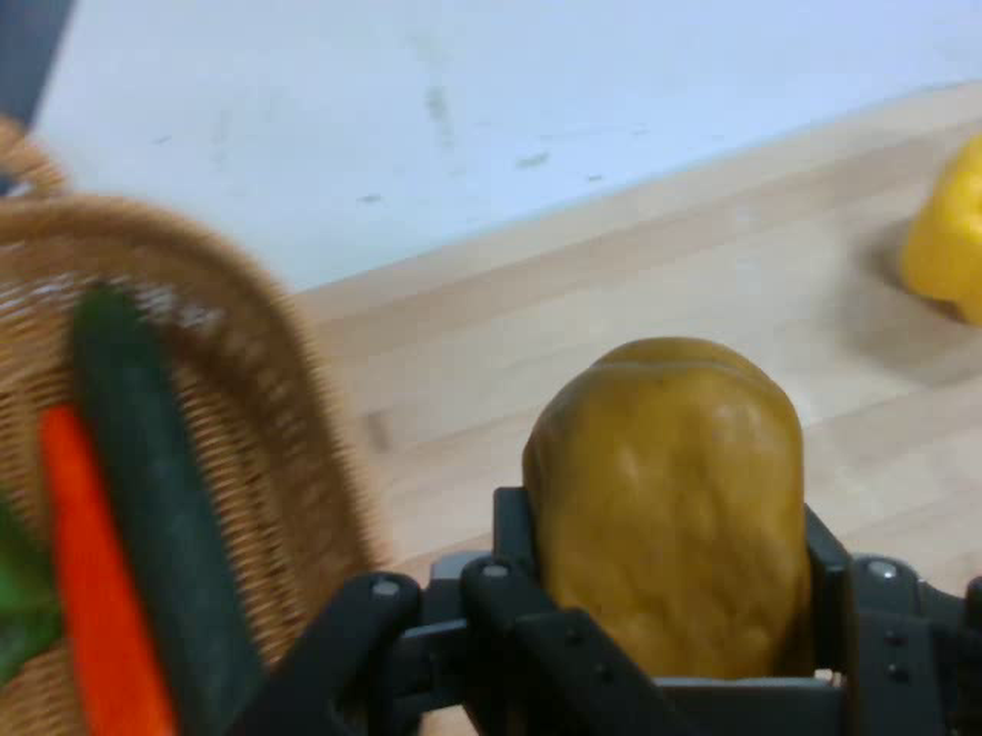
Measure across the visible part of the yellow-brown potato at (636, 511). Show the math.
Real size ≈ 4.3 cm
Opposite edges: (534, 516), (803, 503)
Size in pixels = √((803 - 534)² + (516 - 503)²) = 269 px
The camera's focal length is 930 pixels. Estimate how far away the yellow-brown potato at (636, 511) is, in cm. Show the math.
Depth = focal length × real size / size in pixels = 930 × 4.3 / 269 = 14.9 cm
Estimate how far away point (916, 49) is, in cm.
47.9
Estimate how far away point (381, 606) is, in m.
0.13
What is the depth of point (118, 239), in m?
0.40
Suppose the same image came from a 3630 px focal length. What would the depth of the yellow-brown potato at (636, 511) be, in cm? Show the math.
Depth = focal length × real size / size in pixels = 3630 × 4.3 / 269 = 58.0 cm
